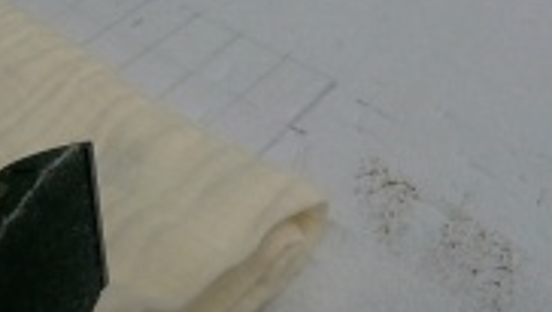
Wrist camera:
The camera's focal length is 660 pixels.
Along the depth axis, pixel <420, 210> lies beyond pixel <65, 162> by 8.4 cm.
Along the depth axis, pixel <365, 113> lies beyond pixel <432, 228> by 2.7 cm.
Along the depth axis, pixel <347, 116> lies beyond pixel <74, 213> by 10.5 cm.
